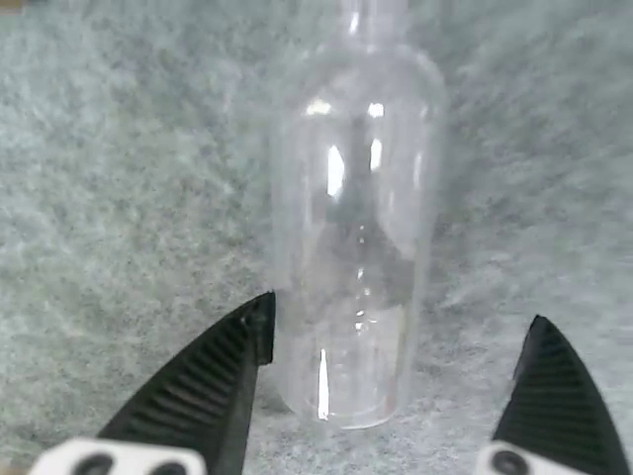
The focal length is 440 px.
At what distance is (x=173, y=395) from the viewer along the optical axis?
3.51 inches

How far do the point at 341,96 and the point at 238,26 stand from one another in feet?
0.108

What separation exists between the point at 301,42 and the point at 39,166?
85 mm

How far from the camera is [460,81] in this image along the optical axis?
0.121 m

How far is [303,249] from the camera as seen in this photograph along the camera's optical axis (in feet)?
0.420

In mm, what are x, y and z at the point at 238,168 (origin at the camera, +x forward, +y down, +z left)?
(131, -20, 25)

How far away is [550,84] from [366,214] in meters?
0.061

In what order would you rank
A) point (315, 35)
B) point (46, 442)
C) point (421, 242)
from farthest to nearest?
point (46, 442), point (421, 242), point (315, 35)

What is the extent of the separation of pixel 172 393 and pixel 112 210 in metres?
0.070

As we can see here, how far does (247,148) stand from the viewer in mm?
129

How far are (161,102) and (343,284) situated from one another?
0.072 metres

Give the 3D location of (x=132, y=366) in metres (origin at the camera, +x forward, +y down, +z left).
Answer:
(0.160, 0.046, 0.069)

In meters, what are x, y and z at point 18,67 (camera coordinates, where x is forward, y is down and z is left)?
(0.121, -0.047, 0.084)

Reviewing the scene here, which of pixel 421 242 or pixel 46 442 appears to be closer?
pixel 421 242

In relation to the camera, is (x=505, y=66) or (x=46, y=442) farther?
(x=46, y=442)

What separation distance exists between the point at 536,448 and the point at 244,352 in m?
0.064

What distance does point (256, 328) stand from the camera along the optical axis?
11.5cm

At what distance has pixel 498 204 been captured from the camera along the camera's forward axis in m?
0.136

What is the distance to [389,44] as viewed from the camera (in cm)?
11.7

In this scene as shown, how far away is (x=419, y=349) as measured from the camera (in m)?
0.159

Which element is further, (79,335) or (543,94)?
(79,335)

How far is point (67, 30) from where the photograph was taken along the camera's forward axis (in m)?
0.117

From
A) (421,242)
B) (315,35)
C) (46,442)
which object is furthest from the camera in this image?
(46,442)
